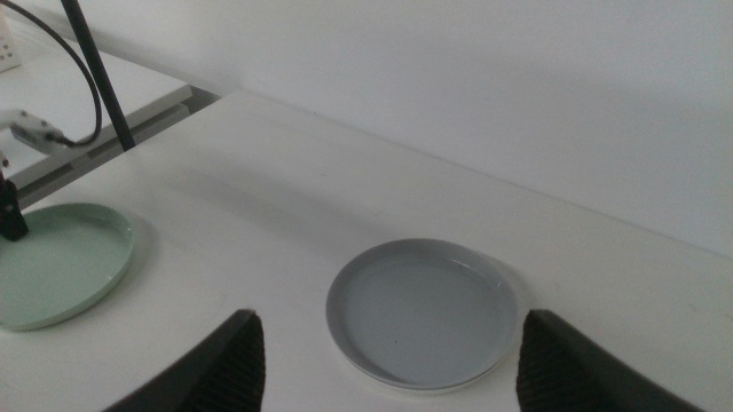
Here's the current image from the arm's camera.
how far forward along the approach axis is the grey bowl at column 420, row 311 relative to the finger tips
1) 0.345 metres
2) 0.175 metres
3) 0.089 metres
1
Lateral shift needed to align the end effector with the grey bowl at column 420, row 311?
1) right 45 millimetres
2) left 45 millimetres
1
